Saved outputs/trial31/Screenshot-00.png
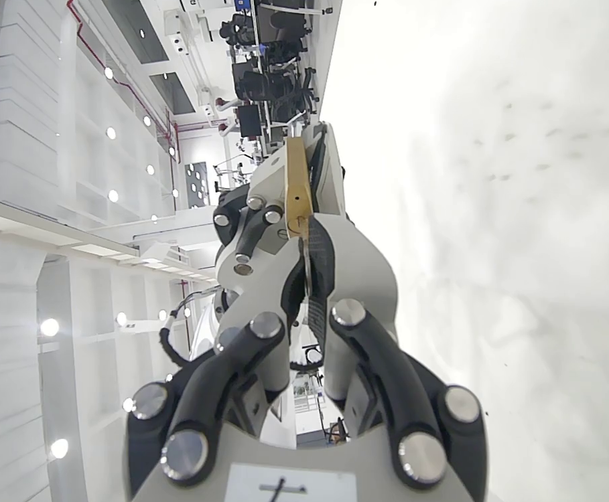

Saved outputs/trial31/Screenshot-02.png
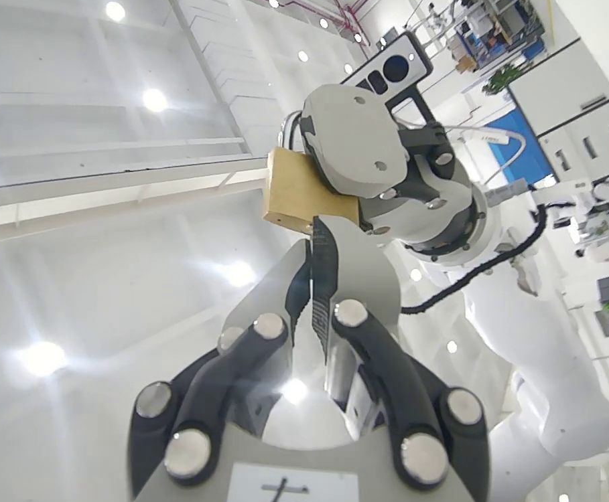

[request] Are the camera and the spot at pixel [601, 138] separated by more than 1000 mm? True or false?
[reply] true
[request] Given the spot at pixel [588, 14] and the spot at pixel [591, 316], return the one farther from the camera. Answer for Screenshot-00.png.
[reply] the spot at pixel [591, 316]
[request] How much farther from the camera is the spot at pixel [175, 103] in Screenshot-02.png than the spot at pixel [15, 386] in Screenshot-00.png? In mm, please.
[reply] 881 mm
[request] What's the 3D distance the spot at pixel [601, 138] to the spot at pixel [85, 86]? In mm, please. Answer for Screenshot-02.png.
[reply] 4017 mm
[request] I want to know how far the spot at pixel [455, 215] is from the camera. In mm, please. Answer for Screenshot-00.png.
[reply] 257 mm
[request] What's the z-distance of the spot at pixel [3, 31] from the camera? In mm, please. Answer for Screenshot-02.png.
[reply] 2568 mm
